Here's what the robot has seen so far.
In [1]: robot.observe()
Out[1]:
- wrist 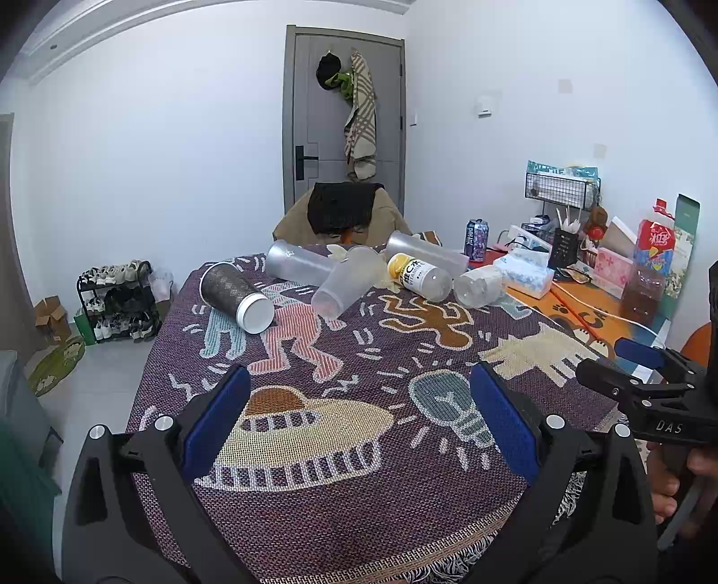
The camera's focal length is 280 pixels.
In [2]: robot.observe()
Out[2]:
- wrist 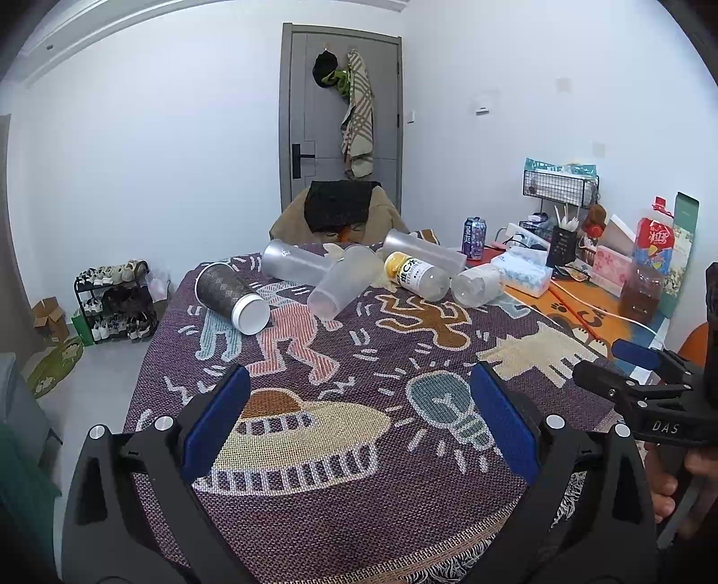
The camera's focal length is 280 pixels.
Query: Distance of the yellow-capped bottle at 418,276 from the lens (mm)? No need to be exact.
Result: 491
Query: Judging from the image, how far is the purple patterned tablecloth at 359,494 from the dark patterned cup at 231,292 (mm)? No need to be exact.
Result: 328
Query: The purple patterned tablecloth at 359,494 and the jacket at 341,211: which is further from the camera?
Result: jacket
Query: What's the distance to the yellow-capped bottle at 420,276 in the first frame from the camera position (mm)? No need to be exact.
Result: 497
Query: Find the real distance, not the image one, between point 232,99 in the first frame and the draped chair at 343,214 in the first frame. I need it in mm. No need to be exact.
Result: 1202
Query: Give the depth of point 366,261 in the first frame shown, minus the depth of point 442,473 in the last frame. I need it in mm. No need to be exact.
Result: 318
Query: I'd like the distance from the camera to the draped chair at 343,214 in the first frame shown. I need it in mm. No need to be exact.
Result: 1145
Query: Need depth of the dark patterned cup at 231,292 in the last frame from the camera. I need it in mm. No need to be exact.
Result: 390
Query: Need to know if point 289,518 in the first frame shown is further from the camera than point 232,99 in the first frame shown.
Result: No.
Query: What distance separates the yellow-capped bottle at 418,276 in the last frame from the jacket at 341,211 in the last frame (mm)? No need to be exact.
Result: 734
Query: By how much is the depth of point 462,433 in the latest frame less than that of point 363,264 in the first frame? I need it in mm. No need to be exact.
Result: 271
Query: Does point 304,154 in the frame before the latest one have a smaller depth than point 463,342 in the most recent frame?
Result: No.
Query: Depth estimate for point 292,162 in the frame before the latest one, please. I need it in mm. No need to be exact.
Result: 1672
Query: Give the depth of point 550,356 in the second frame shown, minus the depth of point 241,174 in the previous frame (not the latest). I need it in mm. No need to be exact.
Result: -1251
